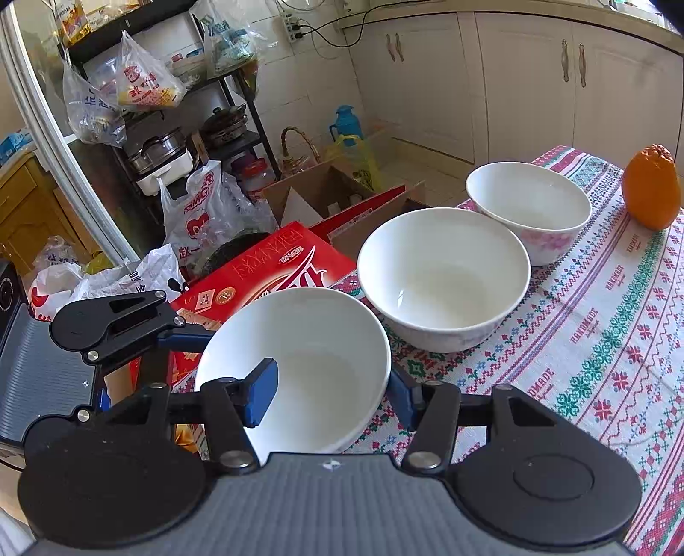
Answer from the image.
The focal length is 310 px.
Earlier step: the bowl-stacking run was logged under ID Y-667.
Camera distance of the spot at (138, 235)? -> Roughly 43.5 inches.
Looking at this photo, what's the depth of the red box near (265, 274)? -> The camera is 21.2 inches from the red box near (265, 274).
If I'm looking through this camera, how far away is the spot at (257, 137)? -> I'd estimate 47.1 inches.
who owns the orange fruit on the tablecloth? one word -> Unknown
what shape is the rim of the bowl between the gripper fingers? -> The rim is round.
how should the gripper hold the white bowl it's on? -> Gently, keeping it level
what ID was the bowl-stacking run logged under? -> It was logged under Y-667.
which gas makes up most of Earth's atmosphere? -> Nitrogen
